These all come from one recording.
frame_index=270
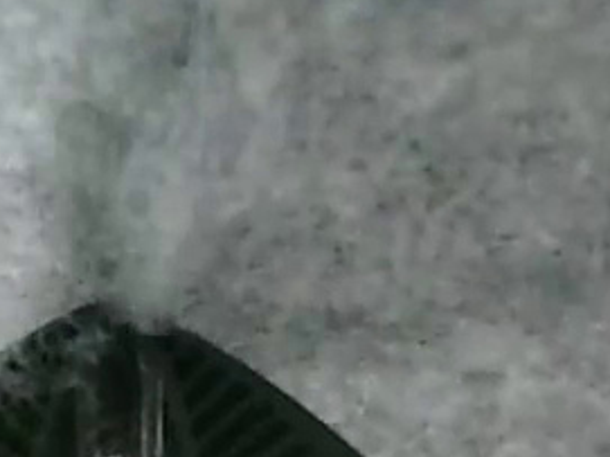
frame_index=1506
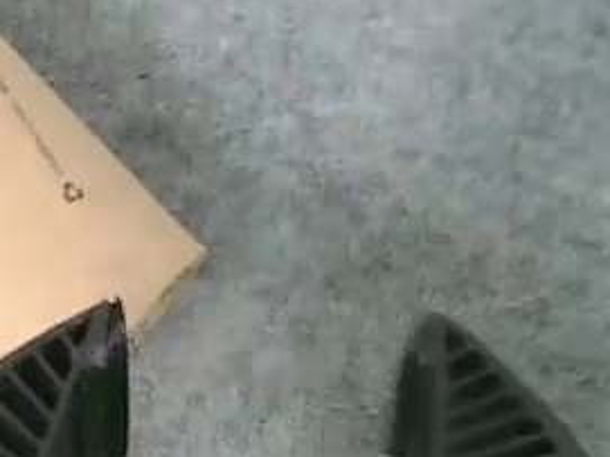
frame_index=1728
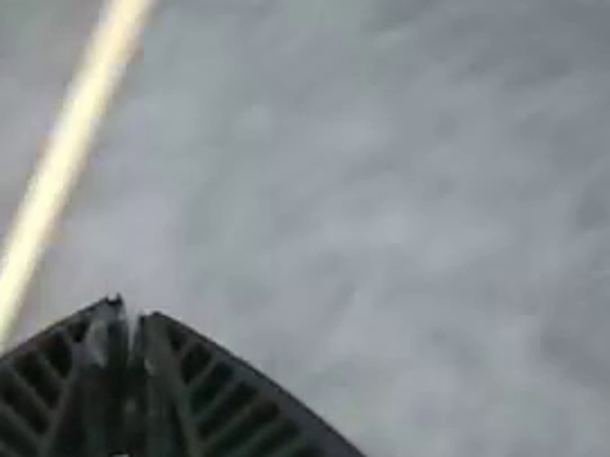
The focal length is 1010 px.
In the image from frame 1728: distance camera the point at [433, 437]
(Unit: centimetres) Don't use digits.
Twenty-four centimetres.
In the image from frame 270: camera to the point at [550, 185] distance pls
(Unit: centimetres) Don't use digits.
Eleven centimetres.
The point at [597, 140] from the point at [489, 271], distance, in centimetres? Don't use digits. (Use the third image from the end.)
Two centimetres.
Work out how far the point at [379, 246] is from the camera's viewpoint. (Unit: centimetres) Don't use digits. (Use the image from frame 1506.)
Twenty centimetres.
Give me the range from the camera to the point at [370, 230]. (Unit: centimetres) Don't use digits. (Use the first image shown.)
Eleven centimetres.
